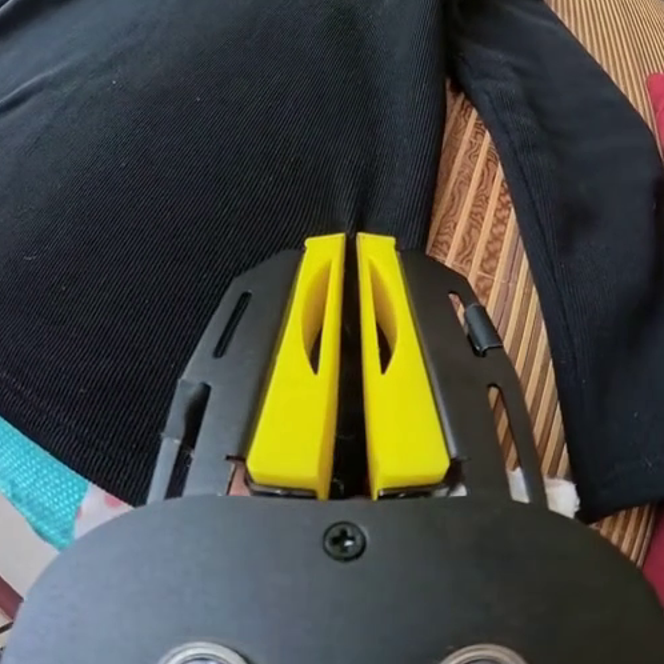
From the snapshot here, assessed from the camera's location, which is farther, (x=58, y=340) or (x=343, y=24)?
(x=343, y=24)

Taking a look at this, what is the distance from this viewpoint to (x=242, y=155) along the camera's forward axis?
186 mm

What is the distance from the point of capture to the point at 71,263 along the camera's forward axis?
0.163 m

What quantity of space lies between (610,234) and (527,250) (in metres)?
0.058

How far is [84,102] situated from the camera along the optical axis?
0.188m

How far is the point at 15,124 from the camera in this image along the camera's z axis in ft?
0.598

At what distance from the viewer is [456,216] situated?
0.200 m

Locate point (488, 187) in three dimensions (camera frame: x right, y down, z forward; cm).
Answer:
(9.7, -8.5, 20.5)

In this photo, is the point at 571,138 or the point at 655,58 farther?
the point at 655,58

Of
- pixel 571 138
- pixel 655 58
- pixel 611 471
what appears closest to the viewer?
pixel 611 471

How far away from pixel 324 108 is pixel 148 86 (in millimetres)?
121

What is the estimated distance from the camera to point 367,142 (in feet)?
0.632

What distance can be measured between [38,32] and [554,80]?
0.474 metres

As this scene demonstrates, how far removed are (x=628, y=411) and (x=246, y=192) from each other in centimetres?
22.8

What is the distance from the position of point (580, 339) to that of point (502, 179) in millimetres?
111

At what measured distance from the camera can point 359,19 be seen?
218 millimetres

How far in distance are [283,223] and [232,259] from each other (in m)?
0.031

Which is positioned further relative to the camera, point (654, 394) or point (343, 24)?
point (343, 24)

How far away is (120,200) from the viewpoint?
17.3cm

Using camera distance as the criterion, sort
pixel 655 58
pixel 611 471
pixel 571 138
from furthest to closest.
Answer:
pixel 655 58, pixel 571 138, pixel 611 471

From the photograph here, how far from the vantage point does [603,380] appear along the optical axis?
15.9cm

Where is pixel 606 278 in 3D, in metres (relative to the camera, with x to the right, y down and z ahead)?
(0.148, -0.022, 0.169)

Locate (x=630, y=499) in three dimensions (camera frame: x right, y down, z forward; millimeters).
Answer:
(145, 92, 146)
